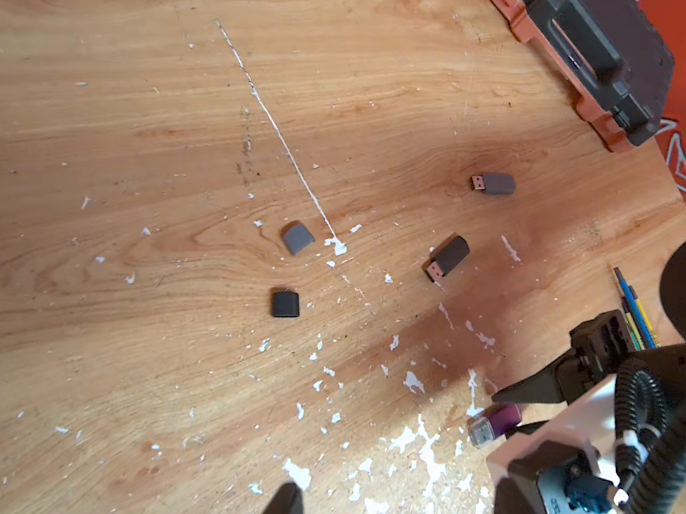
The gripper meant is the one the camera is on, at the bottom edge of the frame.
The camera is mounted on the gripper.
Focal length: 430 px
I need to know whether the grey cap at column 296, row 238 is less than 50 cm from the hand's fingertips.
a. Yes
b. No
a
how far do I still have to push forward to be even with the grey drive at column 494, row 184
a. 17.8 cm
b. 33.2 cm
b
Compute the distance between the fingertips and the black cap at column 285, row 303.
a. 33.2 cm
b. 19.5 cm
b
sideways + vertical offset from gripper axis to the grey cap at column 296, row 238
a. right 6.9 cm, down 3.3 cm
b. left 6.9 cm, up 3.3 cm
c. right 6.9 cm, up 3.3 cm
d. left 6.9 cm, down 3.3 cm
d
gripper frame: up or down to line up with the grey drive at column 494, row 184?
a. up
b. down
b
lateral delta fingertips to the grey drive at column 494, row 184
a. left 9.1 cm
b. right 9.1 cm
b
